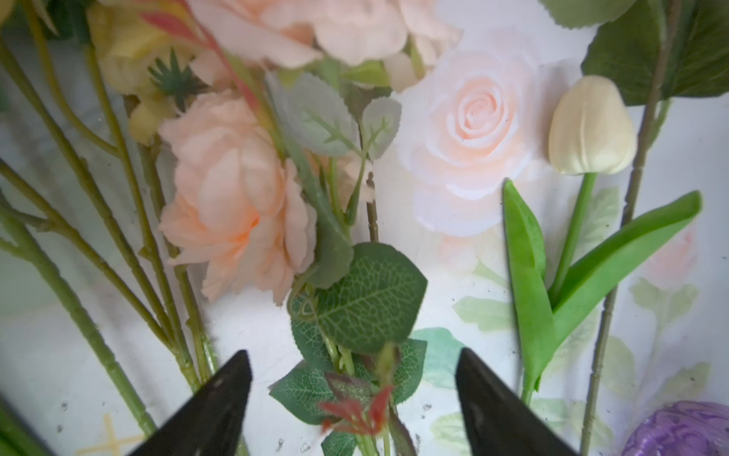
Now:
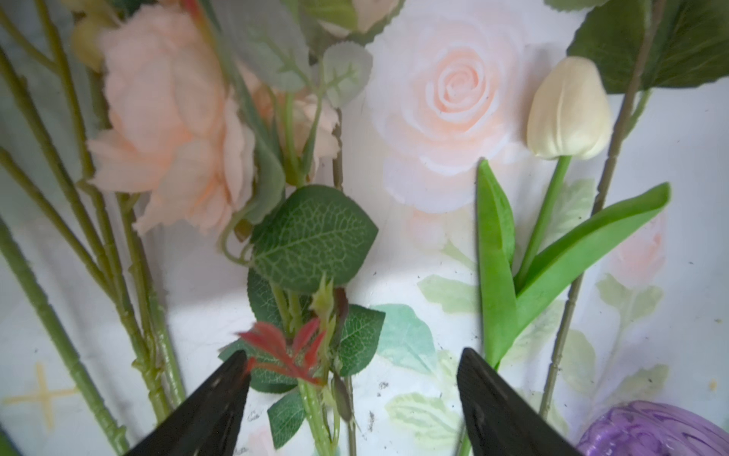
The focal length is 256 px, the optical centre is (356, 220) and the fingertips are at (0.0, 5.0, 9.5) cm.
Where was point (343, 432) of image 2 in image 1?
out of view
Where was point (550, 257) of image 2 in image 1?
[584, 272]
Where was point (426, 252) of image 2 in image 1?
[458, 275]
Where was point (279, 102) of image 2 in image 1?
[324, 166]
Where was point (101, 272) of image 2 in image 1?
[162, 328]
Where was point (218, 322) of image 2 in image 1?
[267, 361]
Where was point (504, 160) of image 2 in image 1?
[528, 178]
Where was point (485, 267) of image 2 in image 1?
[518, 284]
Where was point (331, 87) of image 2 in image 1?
[370, 145]
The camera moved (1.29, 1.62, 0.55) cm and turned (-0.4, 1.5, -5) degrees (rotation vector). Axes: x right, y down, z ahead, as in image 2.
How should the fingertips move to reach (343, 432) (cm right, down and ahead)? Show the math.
Same point in image 1: out of view, so can't triangulate
Depth by eye ≈ 14.6 cm
Right of the camera ≈ -0.8 cm
Down from the camera ≈ 11.3 cm
From the fingertips = (right, down, depth) - fingertips = (-0.8, 11.3, 14.6) - (0.0, 5.0, 9.5) = (-0.8, 6.3, 5.1) cm
Between the fingers? no
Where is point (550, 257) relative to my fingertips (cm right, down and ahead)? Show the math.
Same point in image 1: (584, 272)
Lens distortion: small
With the camera's turn undone = (584, 272) rotated by (0.4, -1.5, 5) degrees = (567, 288)
Parallax in y = 288 - 257 = 31 px
Pixels from centre = 288 - 220 = 68 px
Depth = (focal length * move down - pixels from centre * move ahead) / parallax = (256 * 1.62 - 68 * 0.55) / 31 = (414.72 - 37.4) / 31 = 377.32 / 31 = 12.2 cm
Right of the camera = (x - centre x) * depth / focal length = (550 - 356) * 12.2 / 256 = 9.2 cm
Down from the camera = (y - centre y) * depth / focal length = (257 - 220) * 12.2 / 256 = 1.8 cm
From the fingertips = (right, down, depth) - fingertips = (9.2, 1.8, 12.2) - (0.0, 5.0, 9.5) = (9.2, -3.2, 2.7) cm
Between the fingers? no
